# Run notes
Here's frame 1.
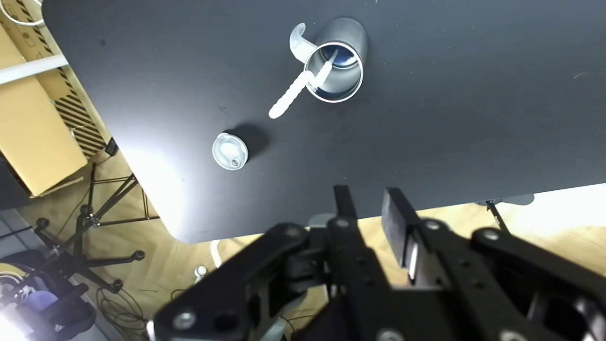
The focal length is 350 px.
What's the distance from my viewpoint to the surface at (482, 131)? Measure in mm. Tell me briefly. Maybe 732 mm.
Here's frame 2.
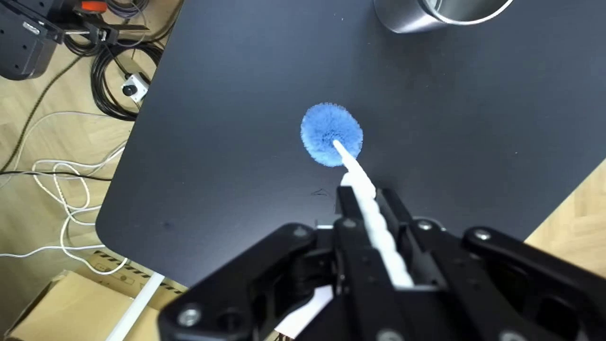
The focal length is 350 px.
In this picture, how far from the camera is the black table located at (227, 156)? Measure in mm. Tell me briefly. 593 mm.
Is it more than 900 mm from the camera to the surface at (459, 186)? No.
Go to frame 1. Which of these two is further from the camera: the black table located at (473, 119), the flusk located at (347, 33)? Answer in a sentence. The black table is deeper.
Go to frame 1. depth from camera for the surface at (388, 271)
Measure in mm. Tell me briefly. 1925 mm.
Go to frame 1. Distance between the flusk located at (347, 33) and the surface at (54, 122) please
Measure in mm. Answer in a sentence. That's roughly 1453 mm.
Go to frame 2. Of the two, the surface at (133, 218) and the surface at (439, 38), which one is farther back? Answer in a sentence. The surface at (133, 218) is deeper.
